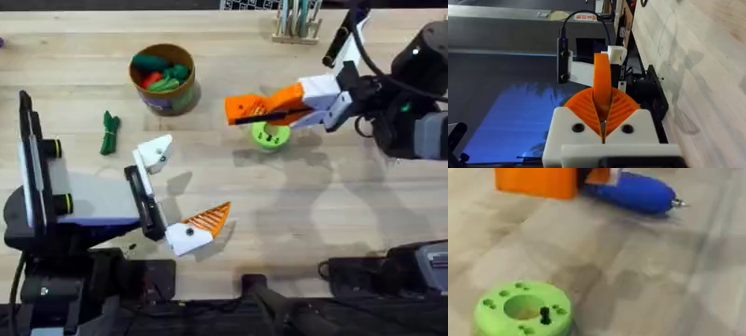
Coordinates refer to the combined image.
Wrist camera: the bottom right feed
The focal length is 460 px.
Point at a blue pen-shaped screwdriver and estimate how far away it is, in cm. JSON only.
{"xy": [631, 192], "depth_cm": 60.2}
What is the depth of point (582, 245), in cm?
54.8
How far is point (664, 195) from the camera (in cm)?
58.8
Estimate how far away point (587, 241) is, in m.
0.557
